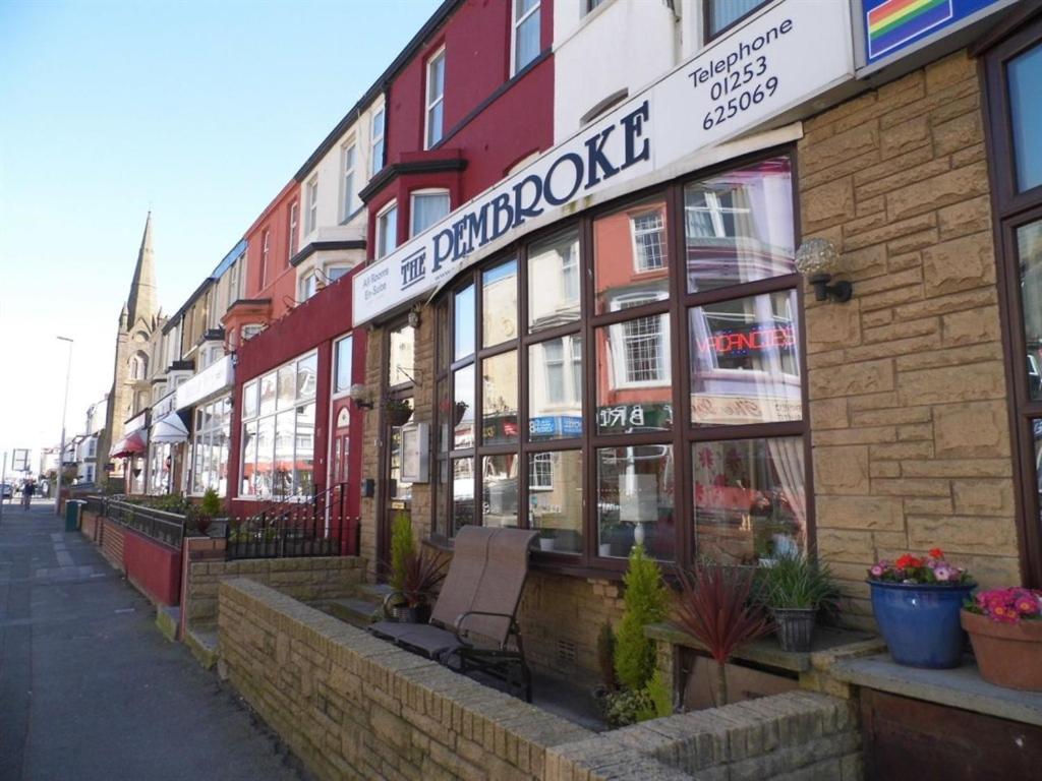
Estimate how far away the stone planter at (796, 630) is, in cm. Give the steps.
Edge pixels: (773, 623), (815, 623)
Actual size ≈ 20.3 cm
Apparent size = 815 - 773 = 42 px
Focal length ≈ 770 px
Distance = focal length · actual size / apparent size = 770 · 20.3 / 42 = 372.2 cm
